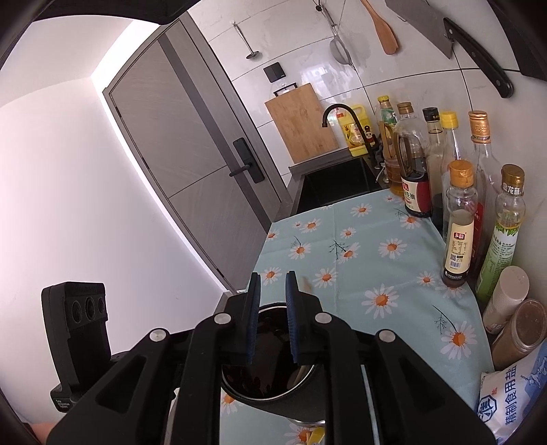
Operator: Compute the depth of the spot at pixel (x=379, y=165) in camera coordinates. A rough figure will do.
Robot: About 71 cm from the camera.
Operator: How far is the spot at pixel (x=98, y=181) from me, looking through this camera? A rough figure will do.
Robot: It's about 106 cm away.
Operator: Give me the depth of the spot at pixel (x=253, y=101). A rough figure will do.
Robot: 95 cm from the camera.
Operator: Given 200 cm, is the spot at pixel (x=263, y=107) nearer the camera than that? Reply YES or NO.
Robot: YES.
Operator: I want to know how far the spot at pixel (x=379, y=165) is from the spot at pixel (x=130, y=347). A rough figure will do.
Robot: I'd say 172 cm.
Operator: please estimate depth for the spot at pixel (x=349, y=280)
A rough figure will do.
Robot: Its depth is about 38 cm.
